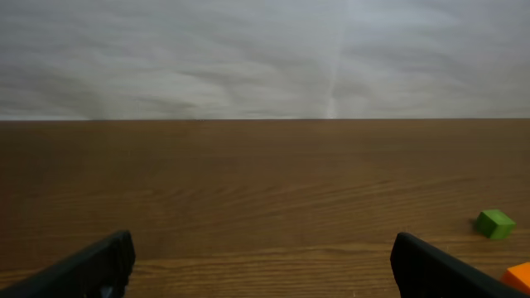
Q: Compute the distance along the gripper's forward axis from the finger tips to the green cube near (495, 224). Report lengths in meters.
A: 0.207
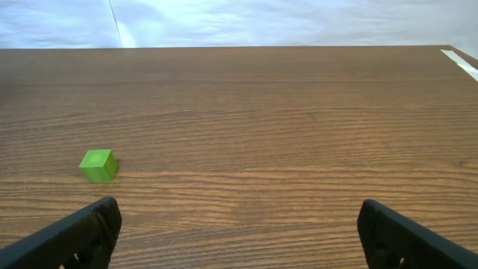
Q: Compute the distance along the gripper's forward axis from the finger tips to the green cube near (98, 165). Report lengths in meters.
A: 0.144
